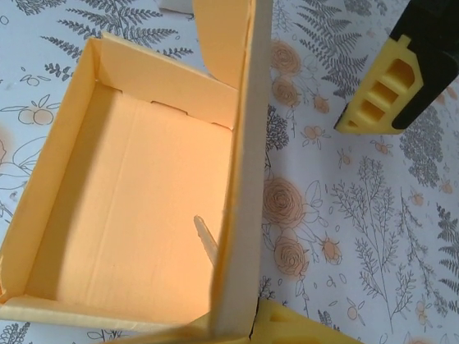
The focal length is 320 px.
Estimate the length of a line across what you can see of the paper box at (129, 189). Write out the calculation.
Actual span ≈ 14.9 cm
Edges: (122, 328), (137, 46)
Span in pixels = √((137 − 122)² + (328 − 46)²) = 282 px
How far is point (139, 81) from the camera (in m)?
0.20
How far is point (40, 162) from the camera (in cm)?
14.8
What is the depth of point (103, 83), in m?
0.20
